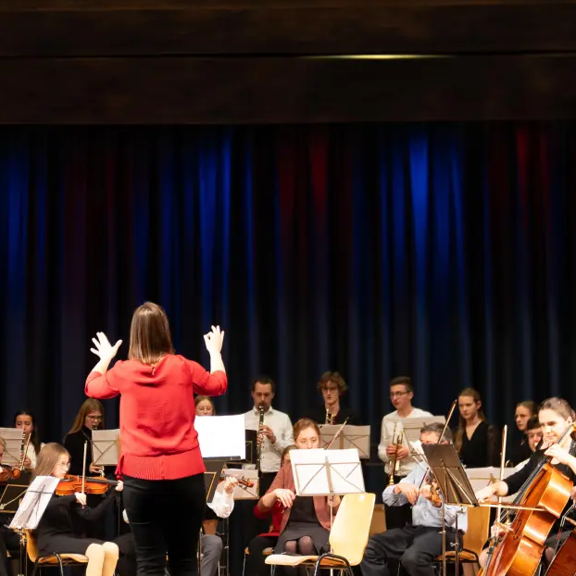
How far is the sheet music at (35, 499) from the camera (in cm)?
585.9
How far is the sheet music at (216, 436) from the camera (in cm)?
642.2
